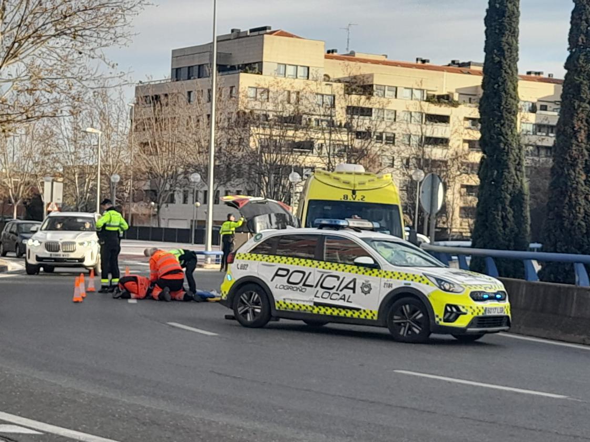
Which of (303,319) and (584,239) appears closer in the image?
(303,319)

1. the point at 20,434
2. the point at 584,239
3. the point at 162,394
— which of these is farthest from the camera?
the point at 584,239

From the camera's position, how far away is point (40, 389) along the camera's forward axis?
9.85 metres

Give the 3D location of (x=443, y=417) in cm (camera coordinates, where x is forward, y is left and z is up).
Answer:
(888, -117, -155)

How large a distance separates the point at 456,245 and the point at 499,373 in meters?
22.0

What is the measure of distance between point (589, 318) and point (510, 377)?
4.98 meters

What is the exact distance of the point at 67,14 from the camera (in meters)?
34.5

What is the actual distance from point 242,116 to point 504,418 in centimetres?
7119

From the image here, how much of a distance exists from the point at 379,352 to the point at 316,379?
9.70 feet

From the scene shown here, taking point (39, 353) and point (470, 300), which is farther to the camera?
point (470, 300)

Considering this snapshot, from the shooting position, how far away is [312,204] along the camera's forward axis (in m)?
24.0

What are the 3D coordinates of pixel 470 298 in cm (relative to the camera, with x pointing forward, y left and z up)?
(1481, -231, -101)

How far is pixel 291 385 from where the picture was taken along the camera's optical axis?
34.4 feet

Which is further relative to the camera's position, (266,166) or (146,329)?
(266,166)

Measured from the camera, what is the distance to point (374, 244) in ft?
52.6

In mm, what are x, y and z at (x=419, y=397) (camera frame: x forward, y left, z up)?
(9958, -1101, -1562)

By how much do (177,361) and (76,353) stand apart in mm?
1248

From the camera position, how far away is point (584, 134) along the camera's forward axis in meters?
24.9

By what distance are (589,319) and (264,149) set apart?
59.3m

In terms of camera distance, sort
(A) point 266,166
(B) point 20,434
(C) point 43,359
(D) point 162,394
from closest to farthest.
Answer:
(B) point 20,434
(D) point 162,394
(C) point 43,359
(A) point 266,166

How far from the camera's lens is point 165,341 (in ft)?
46.4

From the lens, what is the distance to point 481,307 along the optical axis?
14854 millimetres

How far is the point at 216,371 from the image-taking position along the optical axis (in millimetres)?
11387
